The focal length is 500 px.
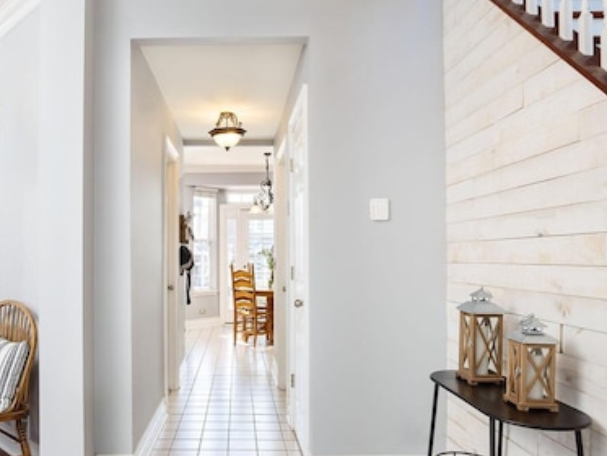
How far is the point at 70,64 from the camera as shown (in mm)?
2322

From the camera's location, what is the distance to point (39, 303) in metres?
2.25

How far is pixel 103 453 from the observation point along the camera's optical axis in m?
2.38

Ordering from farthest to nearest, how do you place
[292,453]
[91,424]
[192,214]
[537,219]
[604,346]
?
1. [192,214]
2. [292,453]
3. [91,424]
4. [537,219]
5. [604,346]

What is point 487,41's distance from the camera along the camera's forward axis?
7.71 ft

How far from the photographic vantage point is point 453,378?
6.68ft

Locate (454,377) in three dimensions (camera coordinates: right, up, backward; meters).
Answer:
(0.58, -0.59, -2.06)

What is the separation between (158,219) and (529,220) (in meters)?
2.32

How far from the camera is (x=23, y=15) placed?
269cm

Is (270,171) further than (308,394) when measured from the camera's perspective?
Yes

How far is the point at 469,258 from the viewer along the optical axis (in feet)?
8.08

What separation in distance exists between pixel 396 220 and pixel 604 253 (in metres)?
1.12

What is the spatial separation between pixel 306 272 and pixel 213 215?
20.2ft

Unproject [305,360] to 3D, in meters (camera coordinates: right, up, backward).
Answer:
(0.00, -0.74, -2.81)

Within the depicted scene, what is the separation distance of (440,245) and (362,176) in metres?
0.53

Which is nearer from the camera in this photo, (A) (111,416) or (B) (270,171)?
(A) (111,416)

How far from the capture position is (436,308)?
8.70 ft

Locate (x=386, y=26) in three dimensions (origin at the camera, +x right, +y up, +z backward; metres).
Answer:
(0.40, 1.01, -2.73)

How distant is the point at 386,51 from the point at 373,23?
0.51 feet

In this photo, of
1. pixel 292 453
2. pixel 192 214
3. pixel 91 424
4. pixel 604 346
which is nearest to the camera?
pixel 604 346

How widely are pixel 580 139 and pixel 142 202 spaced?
83.8 inches

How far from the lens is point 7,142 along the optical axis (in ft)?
8.82

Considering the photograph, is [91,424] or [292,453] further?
[292,453]
